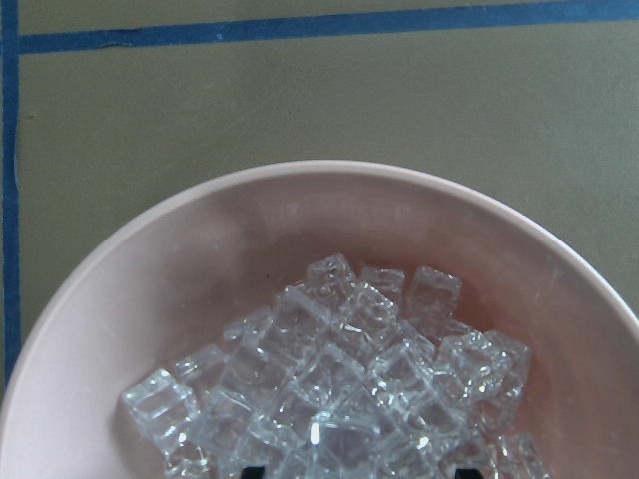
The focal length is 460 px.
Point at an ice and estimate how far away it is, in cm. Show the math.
Location: (163, 406)
Edge pixels: (138, 383), (186, 431)
Apparent size = √((186 − 138)² + (431 − 383)²) = 68 px
True size ≈ 2.7 cm
Distance from the camera = focal length × true size / apparent size = 460 × 2.7 / 68 = 18.3 cm
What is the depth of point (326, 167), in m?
0.126
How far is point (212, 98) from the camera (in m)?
0.230
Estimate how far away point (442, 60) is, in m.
0.219
